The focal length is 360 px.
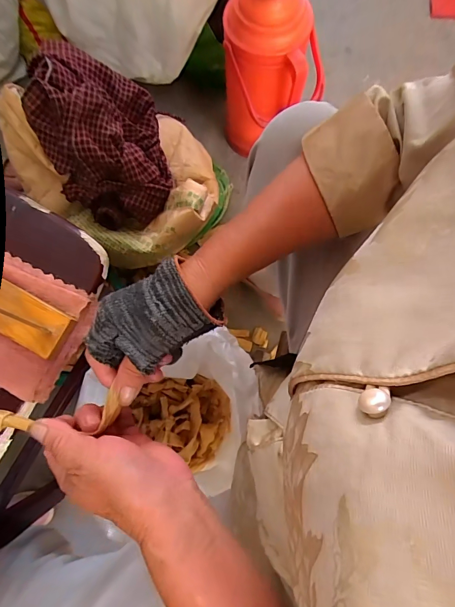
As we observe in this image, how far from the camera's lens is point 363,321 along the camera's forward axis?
16.4 centimetres

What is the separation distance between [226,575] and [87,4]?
90.4cm

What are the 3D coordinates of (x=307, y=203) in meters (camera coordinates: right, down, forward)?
(0.064, -0.080, 0.287)

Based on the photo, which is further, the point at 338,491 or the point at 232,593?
the point at 232,593

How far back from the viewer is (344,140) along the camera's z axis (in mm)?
278

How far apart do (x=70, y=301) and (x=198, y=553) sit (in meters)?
0.260

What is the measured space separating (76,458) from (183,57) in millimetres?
773

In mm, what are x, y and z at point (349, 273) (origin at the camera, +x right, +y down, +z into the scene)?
(61, -15, 180)

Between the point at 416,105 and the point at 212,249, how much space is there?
183 mm

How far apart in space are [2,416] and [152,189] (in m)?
0.430

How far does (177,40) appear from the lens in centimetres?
69.7

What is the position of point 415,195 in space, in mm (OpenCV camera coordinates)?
(92, -52, 176)

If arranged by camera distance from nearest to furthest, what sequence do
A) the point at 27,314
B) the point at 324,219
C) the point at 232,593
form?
the point at 232,593
the point at 324,219
the point at 27,314

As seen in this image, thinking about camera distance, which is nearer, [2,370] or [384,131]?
[384,131]

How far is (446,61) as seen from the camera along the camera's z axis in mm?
1015

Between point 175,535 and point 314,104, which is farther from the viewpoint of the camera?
point 314,104

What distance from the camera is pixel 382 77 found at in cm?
101.0

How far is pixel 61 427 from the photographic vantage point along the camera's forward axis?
0.262 metres

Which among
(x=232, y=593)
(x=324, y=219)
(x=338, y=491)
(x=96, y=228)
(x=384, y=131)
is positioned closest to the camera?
(x=338, y=491)

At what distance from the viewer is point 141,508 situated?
0.226 m

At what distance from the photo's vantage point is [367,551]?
0.111 metres

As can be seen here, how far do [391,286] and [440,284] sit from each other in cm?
1.9

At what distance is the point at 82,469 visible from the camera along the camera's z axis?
0.240 m
